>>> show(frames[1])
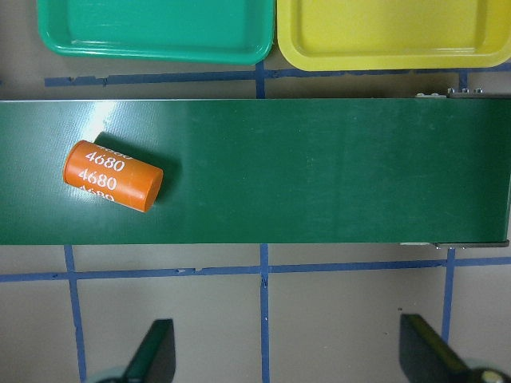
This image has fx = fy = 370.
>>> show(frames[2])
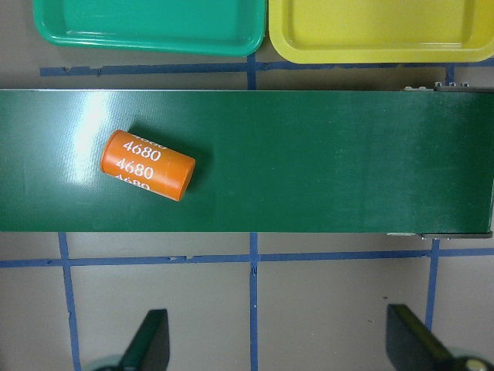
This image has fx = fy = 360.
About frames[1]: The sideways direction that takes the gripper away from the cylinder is right.
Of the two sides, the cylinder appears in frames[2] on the left.
